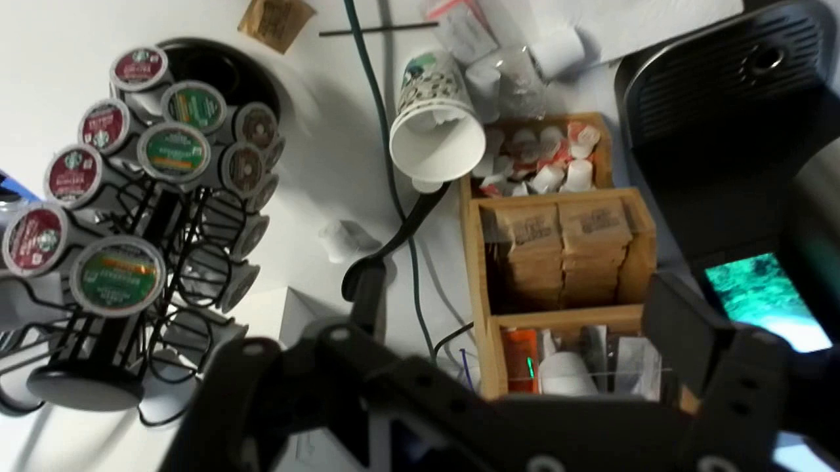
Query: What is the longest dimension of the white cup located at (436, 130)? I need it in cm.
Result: 12.6 cm
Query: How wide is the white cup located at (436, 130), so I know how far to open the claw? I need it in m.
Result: 0.081 m
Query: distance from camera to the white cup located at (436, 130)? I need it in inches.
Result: 18.8 in
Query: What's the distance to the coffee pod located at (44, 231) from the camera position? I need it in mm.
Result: 309 mm
